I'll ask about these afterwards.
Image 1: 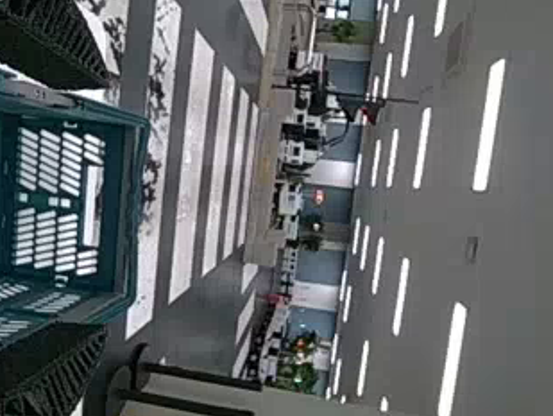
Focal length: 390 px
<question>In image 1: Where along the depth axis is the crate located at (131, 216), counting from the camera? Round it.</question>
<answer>Depth: 0.4 meters.</answer>
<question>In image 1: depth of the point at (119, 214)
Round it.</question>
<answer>0.4 meters or so.</answer>
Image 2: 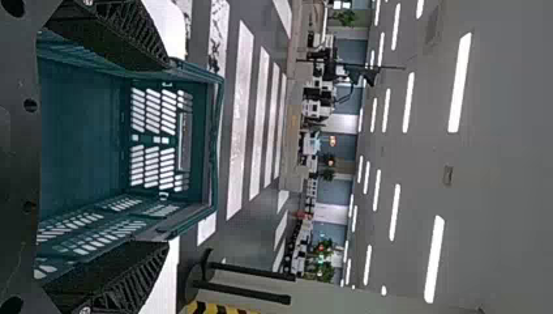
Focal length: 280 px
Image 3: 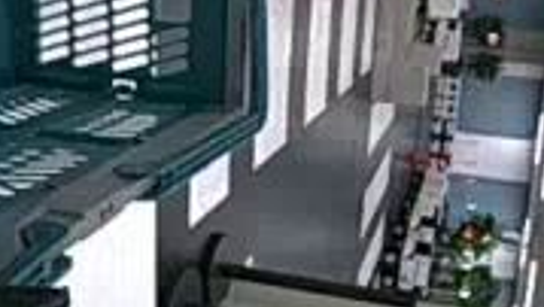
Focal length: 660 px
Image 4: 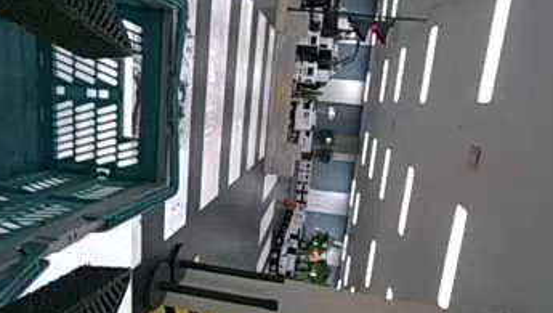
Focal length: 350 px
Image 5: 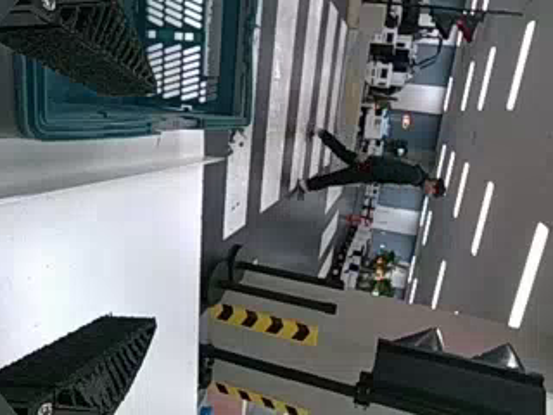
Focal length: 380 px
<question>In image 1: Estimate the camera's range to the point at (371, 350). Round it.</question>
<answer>Roughly 8.2 meters from the viewpoint.</answer>
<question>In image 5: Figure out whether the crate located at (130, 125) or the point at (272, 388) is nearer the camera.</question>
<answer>the crate located at (130, 125)</answer>
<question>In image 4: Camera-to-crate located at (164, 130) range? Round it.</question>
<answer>I'd estimate 0.4 meters.</answer>
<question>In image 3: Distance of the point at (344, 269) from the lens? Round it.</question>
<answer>I'd say 6.7 meters.</answer>
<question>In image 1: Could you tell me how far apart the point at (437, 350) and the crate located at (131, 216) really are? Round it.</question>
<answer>My estimate is 4.9 meters.</answer>
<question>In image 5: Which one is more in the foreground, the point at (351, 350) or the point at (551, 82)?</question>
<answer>The point at (351, 350) is nearer the lens.</answer>
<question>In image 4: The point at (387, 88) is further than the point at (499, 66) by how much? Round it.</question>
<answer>Estimated 6.3 meters.</answer>
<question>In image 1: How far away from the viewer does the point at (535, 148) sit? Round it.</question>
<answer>Roughly 3.1 meters.</answer>
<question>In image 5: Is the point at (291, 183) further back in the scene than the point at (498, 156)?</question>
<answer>Nope.</answer>
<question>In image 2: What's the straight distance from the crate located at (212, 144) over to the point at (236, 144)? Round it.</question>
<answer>They're about 3.0 meters apart.</answer>
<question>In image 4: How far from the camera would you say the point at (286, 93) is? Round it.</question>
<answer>Looks like 7.5 meters.</answer>
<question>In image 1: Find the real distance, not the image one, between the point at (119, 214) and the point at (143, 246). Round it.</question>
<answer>Somewhere around 2.3 meters.</answer>
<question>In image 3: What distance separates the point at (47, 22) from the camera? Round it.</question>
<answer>Looks like 0.4 meters.</answer>
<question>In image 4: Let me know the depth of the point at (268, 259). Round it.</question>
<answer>The camera is 9.2 meters from the point at (268, 259).</answer>
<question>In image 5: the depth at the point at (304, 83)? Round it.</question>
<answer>About 4.0 meters.</answer>
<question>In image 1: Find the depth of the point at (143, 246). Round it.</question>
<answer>Maybe 2.6 meters.</answer>
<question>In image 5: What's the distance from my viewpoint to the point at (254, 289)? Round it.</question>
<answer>2.6 meters from the camera.</answer>
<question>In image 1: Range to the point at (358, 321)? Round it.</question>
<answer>Estimated at 10.2 meters.</answer>
